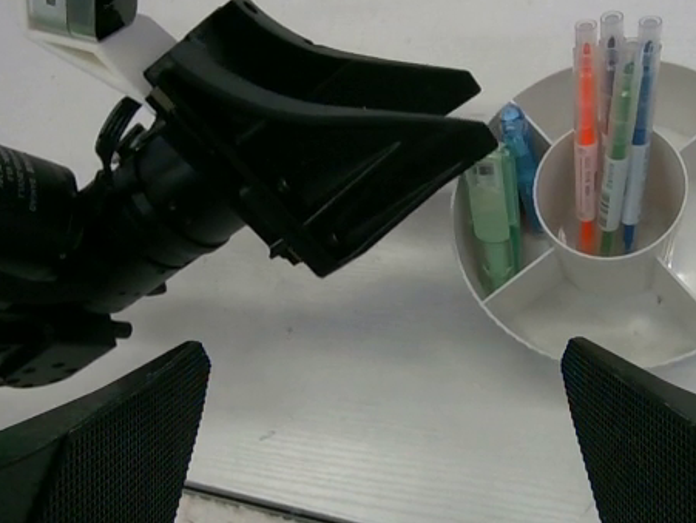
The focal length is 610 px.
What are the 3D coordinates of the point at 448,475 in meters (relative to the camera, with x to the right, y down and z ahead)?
(0.061, 0.130, 0.362)

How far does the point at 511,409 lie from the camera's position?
355 mm

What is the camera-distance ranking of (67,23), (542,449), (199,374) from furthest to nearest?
(542,449)
(67,23)
(199,374)

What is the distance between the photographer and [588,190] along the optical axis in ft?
0.886

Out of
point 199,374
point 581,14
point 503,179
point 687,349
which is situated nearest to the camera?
point 199,374

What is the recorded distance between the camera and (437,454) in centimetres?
36.8

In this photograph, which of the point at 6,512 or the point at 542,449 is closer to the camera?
the point at 6,512

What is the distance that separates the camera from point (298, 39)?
0.900 feet

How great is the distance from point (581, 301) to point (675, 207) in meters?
0.081

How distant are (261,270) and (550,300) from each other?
8.63 inches

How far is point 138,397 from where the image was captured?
0.366ft

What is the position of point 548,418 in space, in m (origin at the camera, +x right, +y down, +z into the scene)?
(0.117, 0.092, 0.346)

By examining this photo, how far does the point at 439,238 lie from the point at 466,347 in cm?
7.4

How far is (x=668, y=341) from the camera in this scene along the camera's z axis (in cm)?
29.9

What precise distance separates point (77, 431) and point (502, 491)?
1.004 ft

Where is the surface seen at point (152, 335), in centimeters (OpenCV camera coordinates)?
(-15.0, 5.7, 47.6)

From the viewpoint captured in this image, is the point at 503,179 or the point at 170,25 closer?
the point at 503,179

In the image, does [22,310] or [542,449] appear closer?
[22,310]

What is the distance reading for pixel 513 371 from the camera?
36.0 centimetres

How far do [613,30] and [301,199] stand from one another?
0.132 meters

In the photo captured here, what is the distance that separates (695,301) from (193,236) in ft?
0.731

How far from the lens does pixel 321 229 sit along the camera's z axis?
247 mm

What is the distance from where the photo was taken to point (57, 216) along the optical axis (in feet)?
0.838
